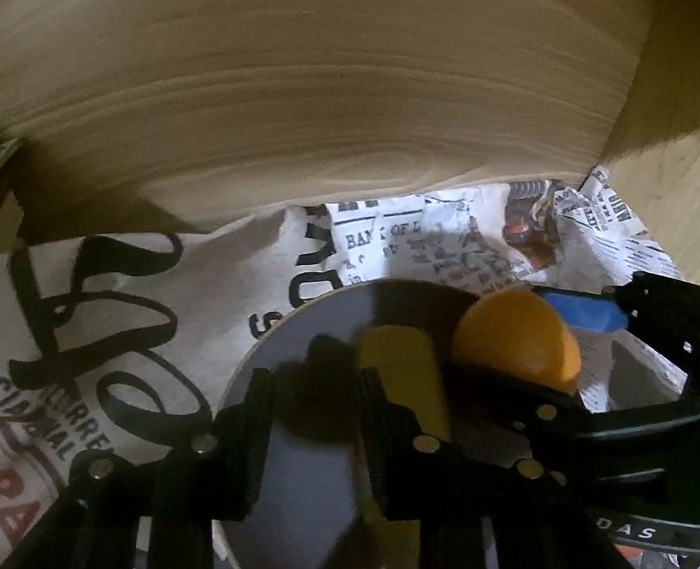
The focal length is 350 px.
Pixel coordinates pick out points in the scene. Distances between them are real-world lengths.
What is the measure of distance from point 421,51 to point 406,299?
0.144m

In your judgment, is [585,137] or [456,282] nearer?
[456,282]

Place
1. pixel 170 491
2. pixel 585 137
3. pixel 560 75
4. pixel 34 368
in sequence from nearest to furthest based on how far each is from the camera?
pixel 170 491, pixel 34 368, pixel 560 75, pixel 585 137

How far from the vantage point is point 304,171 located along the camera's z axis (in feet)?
0.656

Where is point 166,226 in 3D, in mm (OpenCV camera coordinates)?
(-109, -35, 186)

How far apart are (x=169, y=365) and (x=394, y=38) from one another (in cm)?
20.8

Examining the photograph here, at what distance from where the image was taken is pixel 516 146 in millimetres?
253

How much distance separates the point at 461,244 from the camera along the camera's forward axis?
0.267m

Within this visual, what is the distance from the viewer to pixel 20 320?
7.0cm

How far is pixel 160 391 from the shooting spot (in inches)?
5.75

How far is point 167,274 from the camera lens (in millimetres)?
124

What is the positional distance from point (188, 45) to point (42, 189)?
10.8 cm

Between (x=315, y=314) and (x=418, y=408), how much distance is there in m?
0.070

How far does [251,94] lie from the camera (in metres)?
0.150

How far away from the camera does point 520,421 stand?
0.105 meters

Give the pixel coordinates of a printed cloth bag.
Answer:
(5, 349)

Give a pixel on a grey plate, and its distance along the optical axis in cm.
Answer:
(311,491), 12.7 cm

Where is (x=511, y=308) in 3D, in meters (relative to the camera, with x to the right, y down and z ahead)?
(0.069, 0.010, 0.137)

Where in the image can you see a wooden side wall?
(686,207)

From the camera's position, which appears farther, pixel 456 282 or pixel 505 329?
pixel 456 282
